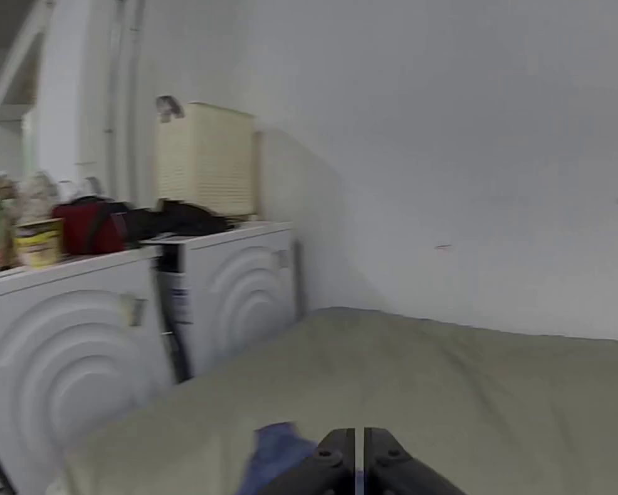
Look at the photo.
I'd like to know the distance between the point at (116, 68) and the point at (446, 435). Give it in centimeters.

206.9 centimetres

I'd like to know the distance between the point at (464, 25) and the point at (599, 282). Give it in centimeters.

104.9 centimetres

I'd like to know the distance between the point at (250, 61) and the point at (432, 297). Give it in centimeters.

139.7 centimetres

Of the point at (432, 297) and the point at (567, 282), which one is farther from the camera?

The point at (432, 297)

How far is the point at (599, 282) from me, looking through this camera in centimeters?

92.9 centimetres

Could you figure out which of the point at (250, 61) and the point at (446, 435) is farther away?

The point at (250, 61)

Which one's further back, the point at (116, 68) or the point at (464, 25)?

The point at (116, 68)

